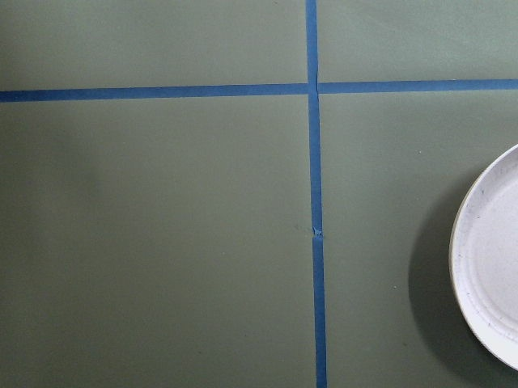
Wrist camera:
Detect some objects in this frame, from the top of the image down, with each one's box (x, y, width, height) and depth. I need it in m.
- blue tape: [306, 0, 21, 388]; 0.346 m
- blue tape: [319, 79, 199, 15]; 0.352 m
- blue tape: [0, 83, 307, 20]; 0.339 m
- white plate: [450, 145, 68, 224]; 0.350 m

